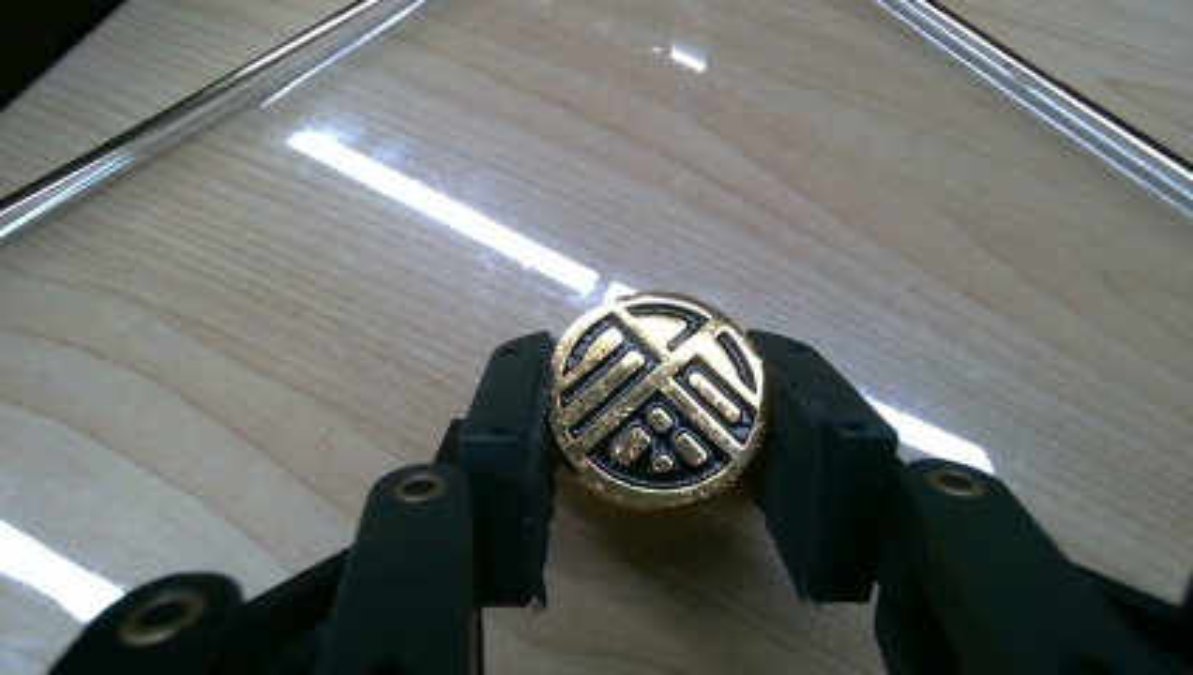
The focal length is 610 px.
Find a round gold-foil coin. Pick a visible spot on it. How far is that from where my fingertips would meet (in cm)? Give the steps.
Where the fingertips would meet: pixel (643, 373), depth ≈ 11.2 cm
Round gold-foil coin: pixel (659, 414), depth ≈ 7.9 cm
Ahead = object depth - fingertip depth = 7.9 - 11.2 = -3.3 cm
Right of the fingertips ≈ -0.1 cm
Down from the fingertips ≈ 0.4 cm
Distance = sqrt(ahead^2 + right^2 + down^2) = sqrt((-3.3)^2 + (-0.1)^2 + 0.4^2) = 3.3 cm
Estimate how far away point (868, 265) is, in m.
0.130
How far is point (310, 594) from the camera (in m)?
0.062
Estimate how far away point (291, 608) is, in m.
0.061
